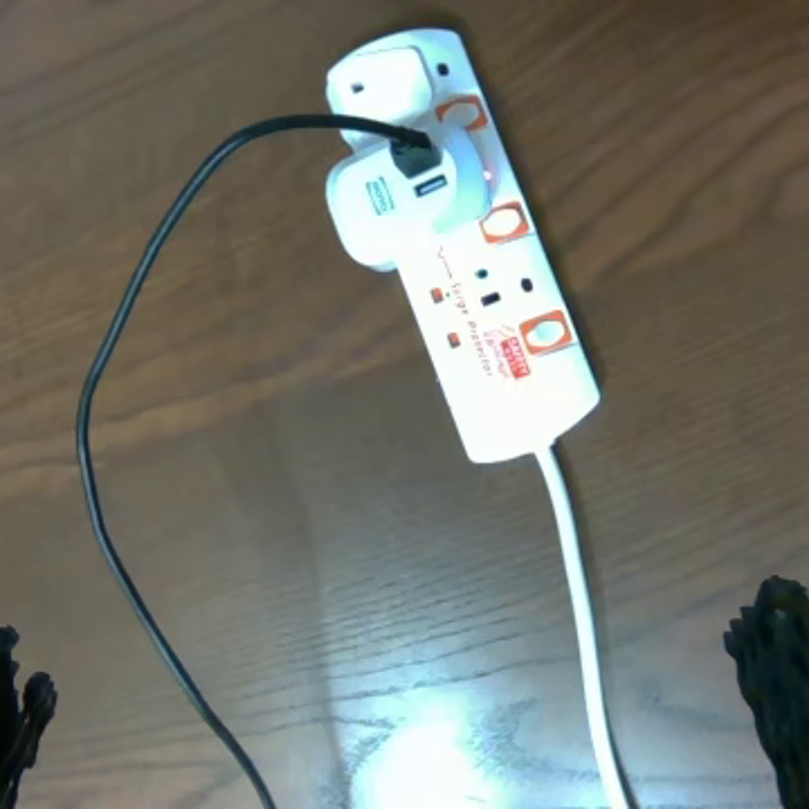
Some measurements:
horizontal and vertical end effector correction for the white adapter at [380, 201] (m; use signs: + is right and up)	(0.011, 0.019)
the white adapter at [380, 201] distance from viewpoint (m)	0.314
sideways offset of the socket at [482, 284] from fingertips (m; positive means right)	0.059
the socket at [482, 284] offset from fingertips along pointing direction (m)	0.257
